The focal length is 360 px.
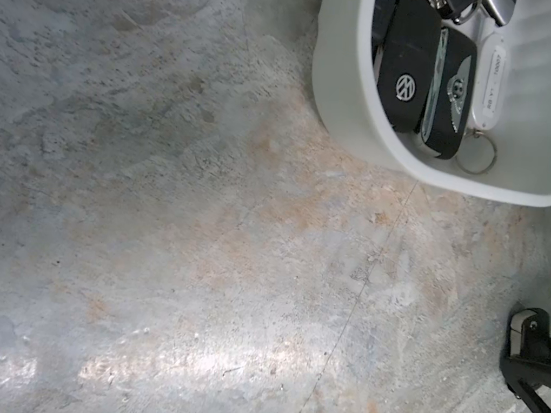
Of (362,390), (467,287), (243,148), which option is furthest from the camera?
(467,287)

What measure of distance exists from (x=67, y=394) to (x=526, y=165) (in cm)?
25.8

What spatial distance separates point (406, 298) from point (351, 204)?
73 millimetres

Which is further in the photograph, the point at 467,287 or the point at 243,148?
the point at 467,287

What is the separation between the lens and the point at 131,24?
0.525ft

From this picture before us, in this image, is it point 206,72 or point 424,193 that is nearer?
point 206,72

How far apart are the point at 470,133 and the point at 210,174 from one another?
163 mm

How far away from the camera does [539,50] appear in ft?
0.68

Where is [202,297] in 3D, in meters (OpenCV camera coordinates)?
(-0.034, 0.042, 0.179)

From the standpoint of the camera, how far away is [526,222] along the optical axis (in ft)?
0.84

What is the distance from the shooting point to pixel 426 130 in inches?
7.70

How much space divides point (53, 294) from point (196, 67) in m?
0.11

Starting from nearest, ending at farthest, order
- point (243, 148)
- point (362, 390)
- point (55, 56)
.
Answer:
point (55, 56), point (243, 148), point (362, 390)

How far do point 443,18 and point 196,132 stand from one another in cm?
15.1

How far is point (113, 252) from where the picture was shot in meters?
0.17

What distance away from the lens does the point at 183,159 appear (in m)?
0.17

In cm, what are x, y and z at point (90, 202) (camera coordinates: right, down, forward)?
(-7.6, -0.1, 16.1)

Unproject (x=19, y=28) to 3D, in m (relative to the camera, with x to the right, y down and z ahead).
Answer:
(-0.093, -0.061, 0.148)

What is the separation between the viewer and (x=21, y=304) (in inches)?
6.12

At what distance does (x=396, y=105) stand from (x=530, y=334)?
0.20m

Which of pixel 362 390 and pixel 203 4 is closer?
pixel 203 4

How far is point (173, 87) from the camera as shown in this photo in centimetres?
16.7

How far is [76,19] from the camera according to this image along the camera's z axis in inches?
6.05
